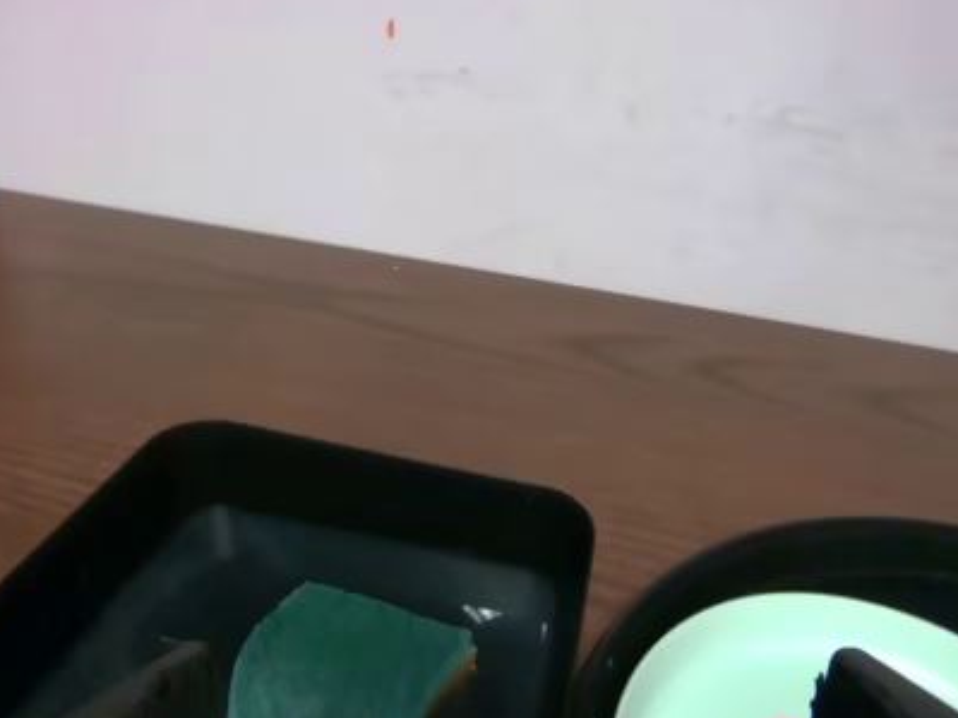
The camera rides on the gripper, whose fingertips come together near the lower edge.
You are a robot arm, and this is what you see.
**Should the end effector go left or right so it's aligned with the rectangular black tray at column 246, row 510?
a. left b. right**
a

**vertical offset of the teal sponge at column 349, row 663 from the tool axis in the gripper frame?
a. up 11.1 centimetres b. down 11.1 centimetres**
b

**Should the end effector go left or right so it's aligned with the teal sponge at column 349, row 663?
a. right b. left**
b

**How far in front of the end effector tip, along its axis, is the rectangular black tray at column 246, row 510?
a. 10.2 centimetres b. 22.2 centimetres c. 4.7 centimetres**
b

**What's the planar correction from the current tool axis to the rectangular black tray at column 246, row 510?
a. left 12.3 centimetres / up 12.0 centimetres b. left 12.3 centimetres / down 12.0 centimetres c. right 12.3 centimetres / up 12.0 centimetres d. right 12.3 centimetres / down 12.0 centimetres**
b

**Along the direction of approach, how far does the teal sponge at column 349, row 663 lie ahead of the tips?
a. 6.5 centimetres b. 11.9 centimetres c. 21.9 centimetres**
b

